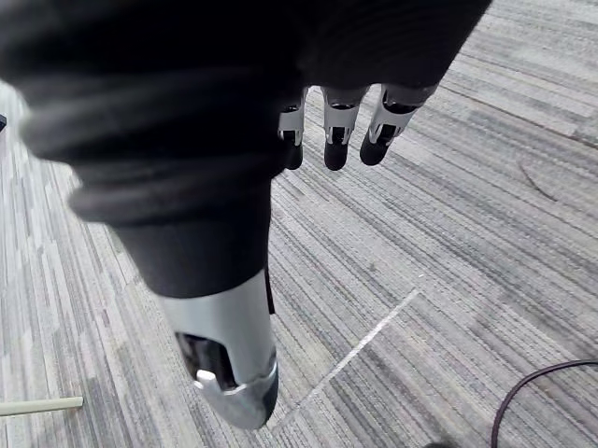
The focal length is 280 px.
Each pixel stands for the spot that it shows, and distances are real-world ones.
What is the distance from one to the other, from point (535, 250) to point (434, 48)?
42.3 cm

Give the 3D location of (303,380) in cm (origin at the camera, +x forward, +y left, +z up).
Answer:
(43.8, -1.9, -22.5)

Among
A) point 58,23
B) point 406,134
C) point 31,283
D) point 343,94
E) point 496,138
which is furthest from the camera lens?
point 31,283

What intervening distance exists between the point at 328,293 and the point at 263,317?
42.0cm

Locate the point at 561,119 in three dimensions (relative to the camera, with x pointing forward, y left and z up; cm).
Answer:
(41.7, -40.6, 17.5)

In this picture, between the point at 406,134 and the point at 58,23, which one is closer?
the point at 58,23

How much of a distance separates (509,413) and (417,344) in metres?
0.118

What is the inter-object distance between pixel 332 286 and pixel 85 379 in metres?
0.611

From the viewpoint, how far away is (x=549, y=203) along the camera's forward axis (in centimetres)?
38.5

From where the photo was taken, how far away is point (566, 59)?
0.445 m

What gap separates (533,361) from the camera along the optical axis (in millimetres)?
334

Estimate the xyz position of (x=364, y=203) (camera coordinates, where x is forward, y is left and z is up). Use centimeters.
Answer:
(51.0, -13.4, 5.7)

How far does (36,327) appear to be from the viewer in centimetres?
81.1

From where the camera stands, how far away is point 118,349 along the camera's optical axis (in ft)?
2.071

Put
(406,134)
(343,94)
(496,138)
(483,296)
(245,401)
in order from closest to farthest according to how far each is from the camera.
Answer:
(245,401) → (343,94) → (483,296) → (496,138) → (406,134)

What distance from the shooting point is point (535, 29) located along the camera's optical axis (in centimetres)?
48.7

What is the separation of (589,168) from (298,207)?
439 millimetres

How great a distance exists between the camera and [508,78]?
47.8cm

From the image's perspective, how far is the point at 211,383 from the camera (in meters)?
0.064

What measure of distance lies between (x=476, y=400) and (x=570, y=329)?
0.456 ft

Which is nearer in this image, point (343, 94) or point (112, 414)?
point (343, 94)

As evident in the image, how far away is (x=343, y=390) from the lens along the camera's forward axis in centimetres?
40.9
